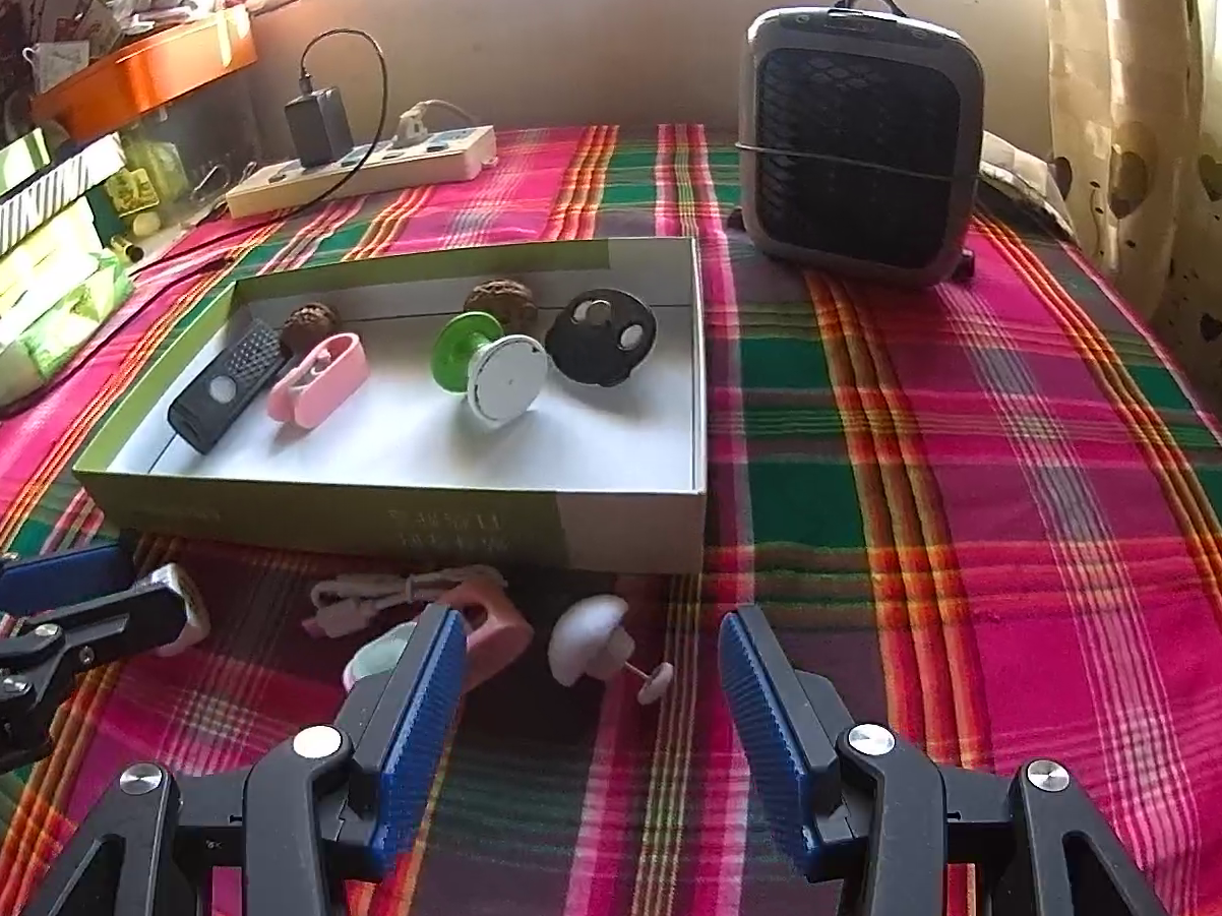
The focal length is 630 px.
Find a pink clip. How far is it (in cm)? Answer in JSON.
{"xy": [328, 374], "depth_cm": 24.2}
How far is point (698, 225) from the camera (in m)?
0.342
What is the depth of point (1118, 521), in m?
0.165
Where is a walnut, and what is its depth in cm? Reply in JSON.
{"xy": [509, 301], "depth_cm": 25.0}
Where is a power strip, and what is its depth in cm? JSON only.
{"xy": [452, 154], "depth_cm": 43.0}
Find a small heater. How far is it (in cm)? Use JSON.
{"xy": [859, 108], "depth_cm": 22.2}
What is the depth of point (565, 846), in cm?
12.7
